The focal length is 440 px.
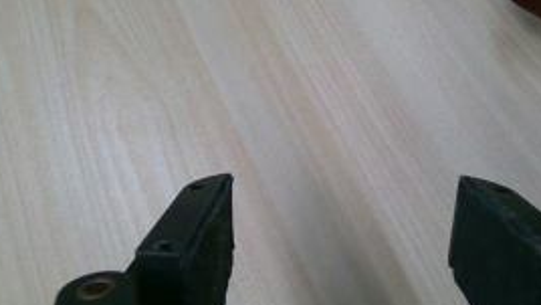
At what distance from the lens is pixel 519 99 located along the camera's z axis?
5.72 inches

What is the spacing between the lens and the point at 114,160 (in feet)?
0.543

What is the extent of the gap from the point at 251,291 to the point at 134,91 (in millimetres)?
88

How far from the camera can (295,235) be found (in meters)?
0.145

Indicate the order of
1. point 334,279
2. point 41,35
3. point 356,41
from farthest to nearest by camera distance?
point 41,35, point 356,41, point 334,279

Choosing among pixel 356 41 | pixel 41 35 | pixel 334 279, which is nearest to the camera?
pixel 334 279

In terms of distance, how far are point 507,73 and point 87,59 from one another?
159 millimetres

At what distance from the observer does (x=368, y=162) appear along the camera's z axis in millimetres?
148

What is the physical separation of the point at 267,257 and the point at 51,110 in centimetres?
10.4

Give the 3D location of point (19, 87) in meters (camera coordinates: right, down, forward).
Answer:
(-0.100, -0.026, 0.184)

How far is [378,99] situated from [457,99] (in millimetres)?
27

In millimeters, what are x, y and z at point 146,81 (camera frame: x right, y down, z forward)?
(-47, -27, 173)

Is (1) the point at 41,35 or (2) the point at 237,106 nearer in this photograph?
(2) the point at 237,106

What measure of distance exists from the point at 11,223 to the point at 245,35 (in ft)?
0.364

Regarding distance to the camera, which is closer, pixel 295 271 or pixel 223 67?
pixel 295 271

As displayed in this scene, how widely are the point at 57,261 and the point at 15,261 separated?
16 millimetres

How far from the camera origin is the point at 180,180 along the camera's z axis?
0.520ft

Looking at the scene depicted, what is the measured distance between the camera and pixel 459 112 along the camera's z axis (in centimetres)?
14.8

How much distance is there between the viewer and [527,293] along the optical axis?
68 mm

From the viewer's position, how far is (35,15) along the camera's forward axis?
7.62 inches

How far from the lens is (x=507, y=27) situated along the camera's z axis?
154 millimetres

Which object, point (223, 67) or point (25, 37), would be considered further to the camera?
point (25, 37)

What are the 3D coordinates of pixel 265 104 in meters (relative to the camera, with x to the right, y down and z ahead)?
(-0.001, -0.017, 0.162)
